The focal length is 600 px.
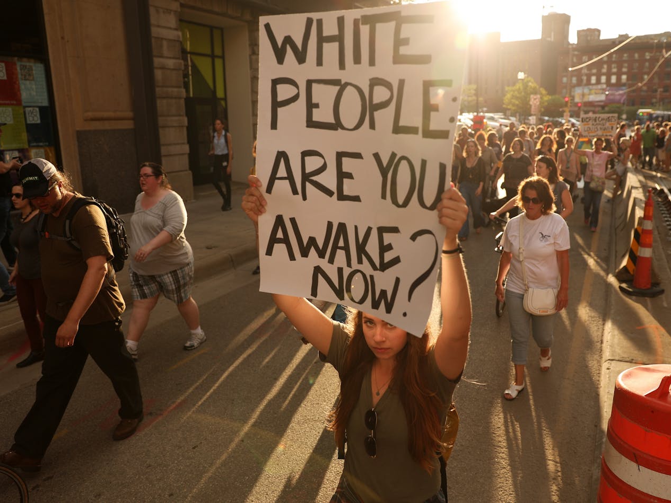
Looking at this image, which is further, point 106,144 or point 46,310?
point 106,144

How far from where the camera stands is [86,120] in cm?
1190

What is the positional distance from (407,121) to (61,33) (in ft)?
37.2

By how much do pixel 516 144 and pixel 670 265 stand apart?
3.24 meters

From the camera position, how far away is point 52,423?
13.2 ft

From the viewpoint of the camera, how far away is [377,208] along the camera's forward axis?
2.18 meters

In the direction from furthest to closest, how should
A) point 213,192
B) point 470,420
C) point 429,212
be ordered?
point 213,192 → point 470,420 → point 429,212

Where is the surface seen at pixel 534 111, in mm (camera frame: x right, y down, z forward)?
(10499, -7376, 31512)

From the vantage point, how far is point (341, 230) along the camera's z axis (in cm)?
227

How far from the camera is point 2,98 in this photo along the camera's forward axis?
10.6 meters

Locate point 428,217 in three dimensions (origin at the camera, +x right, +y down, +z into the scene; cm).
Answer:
(32, -12, 203)

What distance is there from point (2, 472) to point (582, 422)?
4.05m

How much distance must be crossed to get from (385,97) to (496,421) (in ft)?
11.3

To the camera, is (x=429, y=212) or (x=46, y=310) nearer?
(x=429, y=212)

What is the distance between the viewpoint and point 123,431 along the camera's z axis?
444 centimetres

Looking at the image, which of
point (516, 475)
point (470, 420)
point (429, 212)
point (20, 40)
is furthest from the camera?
point (20, 40)

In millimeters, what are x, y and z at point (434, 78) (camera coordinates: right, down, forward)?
(327, -570, 1968)

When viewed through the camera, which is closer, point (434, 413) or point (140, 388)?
point (434, 413)

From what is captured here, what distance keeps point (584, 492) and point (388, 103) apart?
306cm

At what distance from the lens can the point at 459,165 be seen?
11.3m

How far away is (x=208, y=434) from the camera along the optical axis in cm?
449

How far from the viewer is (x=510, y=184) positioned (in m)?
10.8

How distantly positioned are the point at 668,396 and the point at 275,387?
330 cm
